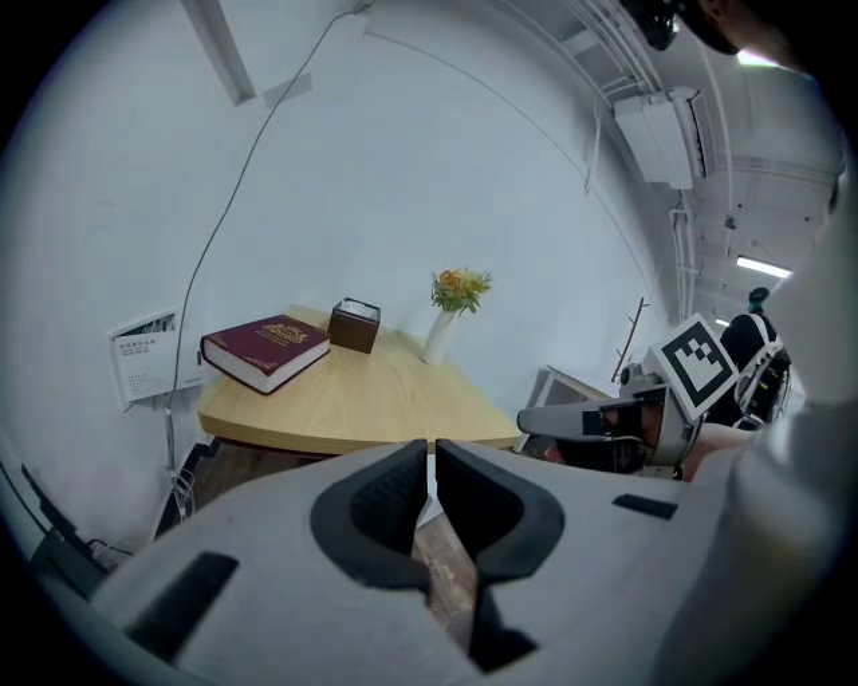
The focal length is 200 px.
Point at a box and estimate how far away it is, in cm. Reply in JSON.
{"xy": [355, 327], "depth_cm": 49.9}
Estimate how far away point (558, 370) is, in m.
1.256
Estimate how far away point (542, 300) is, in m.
1.094
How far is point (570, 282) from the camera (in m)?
1.140
